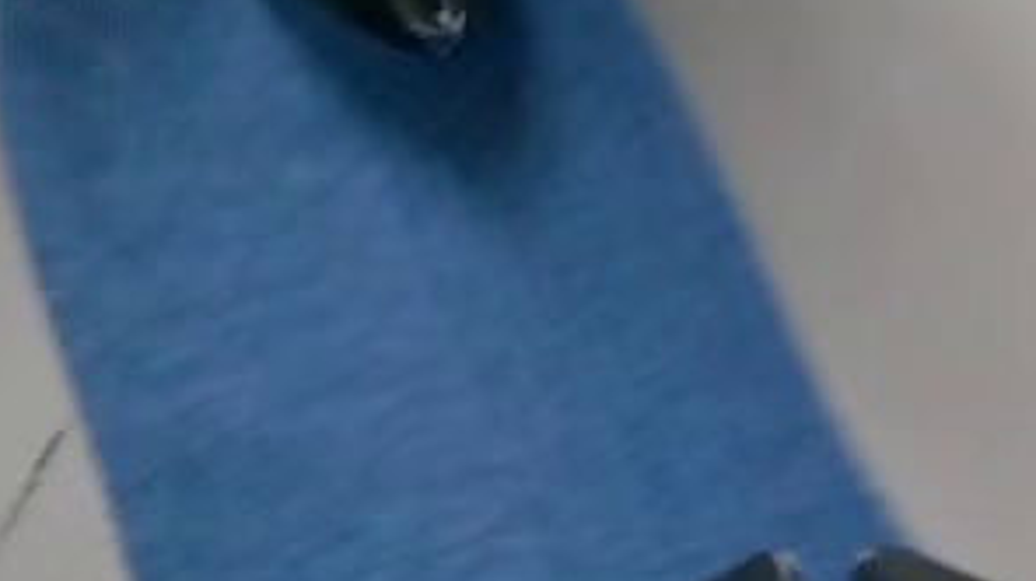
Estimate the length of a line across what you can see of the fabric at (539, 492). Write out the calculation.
Real span ≈ 7.6 cm
Edges: (128, 549), (842, 451)
Apparent span = √((842 - 128)² + (549 - 451)²) = 721 px
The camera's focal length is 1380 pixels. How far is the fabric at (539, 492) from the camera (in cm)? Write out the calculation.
Distance = focal length · real span / apparent span = 1380 · 7.6 / 721 = 14.5 cm
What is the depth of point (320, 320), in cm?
15.3
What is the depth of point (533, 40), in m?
0.177
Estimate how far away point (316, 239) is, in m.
0.158
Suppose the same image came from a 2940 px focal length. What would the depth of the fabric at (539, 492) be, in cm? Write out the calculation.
Distance = focal length · real span / apparent span = 2940 · 7.6 / 721 = 31.0 cm
